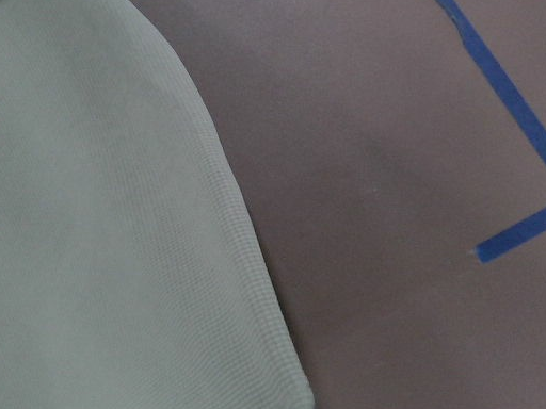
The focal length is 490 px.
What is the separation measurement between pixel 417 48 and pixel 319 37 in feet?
0.18

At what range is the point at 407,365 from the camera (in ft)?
0.83

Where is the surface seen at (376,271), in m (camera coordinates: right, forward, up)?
(0.054, 0.261, -0.035)

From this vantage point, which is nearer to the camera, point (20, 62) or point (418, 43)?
point (418, 43)

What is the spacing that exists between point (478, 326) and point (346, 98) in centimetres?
13.7

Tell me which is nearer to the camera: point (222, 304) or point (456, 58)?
point (222, 304)

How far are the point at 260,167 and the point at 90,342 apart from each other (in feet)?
0.43

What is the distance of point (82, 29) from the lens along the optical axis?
0.971ft

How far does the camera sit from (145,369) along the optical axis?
24.2cm

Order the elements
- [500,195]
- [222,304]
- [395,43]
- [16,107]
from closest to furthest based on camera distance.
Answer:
[222,304] → [500,195] → [395,43] → [16,107]

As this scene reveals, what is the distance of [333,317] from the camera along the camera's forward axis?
10.30 inches

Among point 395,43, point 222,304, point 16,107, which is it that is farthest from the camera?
point 16,107

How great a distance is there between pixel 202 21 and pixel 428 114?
14.5 centimetres

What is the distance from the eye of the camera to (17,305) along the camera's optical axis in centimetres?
28.2

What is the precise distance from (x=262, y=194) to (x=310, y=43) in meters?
0.09

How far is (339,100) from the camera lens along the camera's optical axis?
0.28 metres

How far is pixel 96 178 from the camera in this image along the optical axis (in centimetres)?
27.5

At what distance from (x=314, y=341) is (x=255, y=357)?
64 millimetres

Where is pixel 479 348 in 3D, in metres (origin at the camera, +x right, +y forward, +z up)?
(0.102, 0.248, -0.071)

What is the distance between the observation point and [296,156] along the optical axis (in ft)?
0.91

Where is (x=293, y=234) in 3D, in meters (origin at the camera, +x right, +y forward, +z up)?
(0.011, 0.271, -0.017)

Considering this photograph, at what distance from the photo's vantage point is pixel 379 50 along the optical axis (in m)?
0.28

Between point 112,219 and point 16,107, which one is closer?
point 112,219
